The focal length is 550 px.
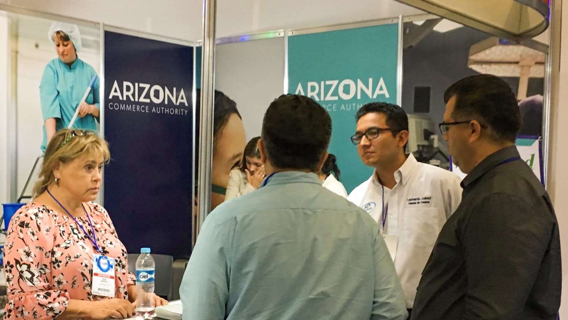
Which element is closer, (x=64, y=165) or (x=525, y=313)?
(x=525, y=313)

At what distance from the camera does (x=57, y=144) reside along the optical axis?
7.68 ft

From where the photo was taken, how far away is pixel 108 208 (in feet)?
16.6

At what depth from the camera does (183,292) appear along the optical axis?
1300 mm

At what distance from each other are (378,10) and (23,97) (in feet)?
10.8

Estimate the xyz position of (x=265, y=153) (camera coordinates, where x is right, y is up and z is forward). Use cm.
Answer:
(-5, 2, 135)

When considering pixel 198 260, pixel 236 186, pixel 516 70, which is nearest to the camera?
pixel 198 260

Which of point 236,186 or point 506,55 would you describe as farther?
point 236,186

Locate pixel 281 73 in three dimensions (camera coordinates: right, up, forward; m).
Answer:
(-0.02, 0.79, 4.99)

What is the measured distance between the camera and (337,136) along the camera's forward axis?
4.63 meters

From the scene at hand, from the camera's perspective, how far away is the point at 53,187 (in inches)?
89.8

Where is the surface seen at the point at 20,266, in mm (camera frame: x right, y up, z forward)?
(-968, -390, 2000)

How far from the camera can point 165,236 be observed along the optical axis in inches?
219

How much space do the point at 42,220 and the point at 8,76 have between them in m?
3.33

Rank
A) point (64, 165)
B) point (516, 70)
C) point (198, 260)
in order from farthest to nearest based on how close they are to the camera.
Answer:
point (516, 70) → point (64, 165) → point (198, 260)

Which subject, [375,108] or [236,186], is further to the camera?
[236,186]

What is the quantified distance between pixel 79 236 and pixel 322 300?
4.33 ft

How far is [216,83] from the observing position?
5.54 meters

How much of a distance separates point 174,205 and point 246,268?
4536 millimetres

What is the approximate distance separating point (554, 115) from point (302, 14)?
9.29ft

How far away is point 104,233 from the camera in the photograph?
2.36 metres

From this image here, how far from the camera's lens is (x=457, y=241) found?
1486 millimetres

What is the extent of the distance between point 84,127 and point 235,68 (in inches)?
59.5
